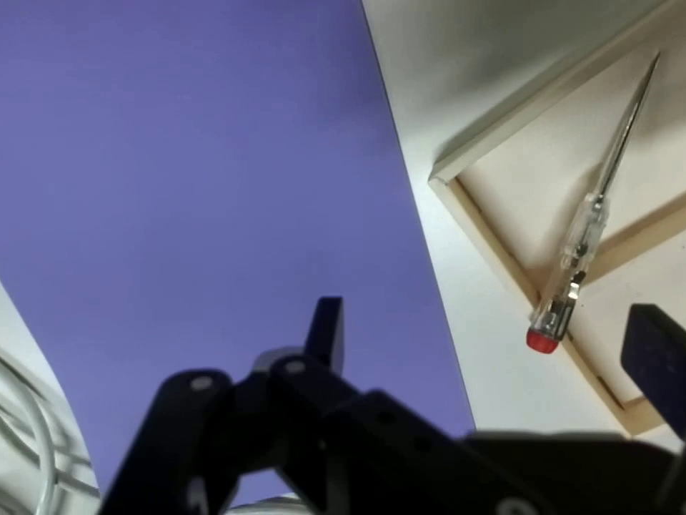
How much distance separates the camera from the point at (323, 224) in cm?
28.4 centimeters
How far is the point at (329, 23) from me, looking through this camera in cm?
24.4 centimeters
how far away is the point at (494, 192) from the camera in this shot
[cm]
25.5 centimeters
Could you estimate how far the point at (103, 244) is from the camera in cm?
31.5 centimeters
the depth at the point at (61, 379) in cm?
36.2 centimeters
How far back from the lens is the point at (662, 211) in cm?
24.0 centimeters
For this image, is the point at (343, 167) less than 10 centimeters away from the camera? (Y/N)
N
